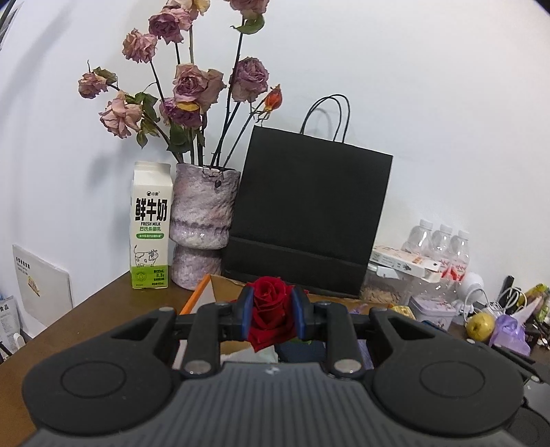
For this image, determine the depth of the black paper bag at (305, 220). Report lengths in cm. Return JSON. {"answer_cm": 44.6}
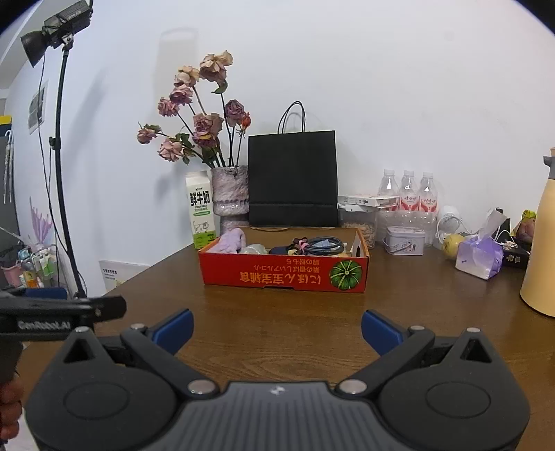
For this image, determine the depth of the milk carton at (199, 207). Report lengths in cm. Return JSON. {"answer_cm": 75.1}
